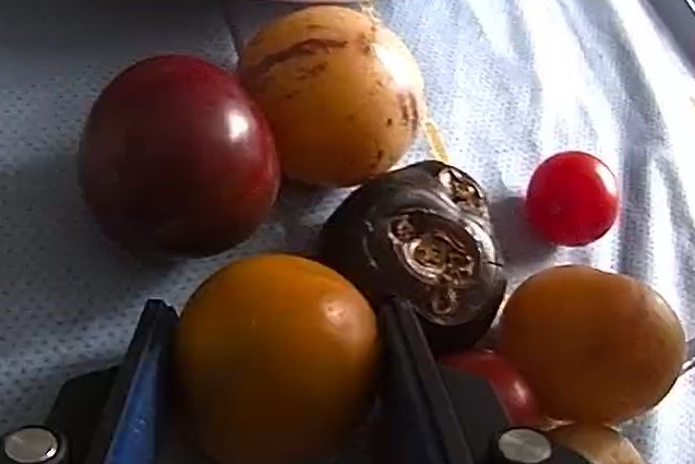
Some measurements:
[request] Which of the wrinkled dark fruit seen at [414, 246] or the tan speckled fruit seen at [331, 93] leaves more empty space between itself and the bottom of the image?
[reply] The tan speckled fruit
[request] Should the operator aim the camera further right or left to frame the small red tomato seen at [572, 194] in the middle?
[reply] Right
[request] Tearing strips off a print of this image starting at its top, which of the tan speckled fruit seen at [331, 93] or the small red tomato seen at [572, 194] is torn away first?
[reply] The tan speckled fruit
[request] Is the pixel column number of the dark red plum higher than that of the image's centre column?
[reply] No
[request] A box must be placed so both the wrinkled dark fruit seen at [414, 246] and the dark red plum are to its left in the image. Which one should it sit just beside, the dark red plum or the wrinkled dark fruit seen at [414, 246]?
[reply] The wrinkled dark fruit
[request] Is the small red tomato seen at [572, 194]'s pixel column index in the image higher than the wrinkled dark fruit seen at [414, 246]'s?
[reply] Yes
